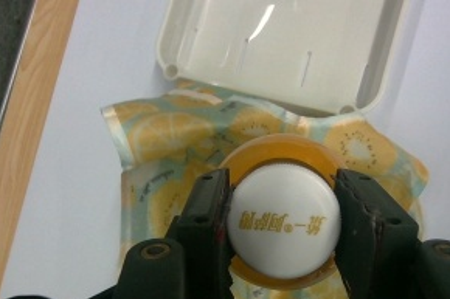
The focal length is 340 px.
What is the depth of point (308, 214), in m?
0.09
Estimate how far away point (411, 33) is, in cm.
30.6
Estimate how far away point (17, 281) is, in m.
0.37
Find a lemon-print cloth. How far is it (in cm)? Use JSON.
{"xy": [179, 143], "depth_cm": 20.5}
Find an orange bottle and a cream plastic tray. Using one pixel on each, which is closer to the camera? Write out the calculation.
Orange bottle: at (280, 223), depth ~ 9.3 cm
Cream plastic tray: at (280, 47), depth ~ 32.5 cm
Comparison: 9.3 < 32.5
Closer to the camera: orange bottle
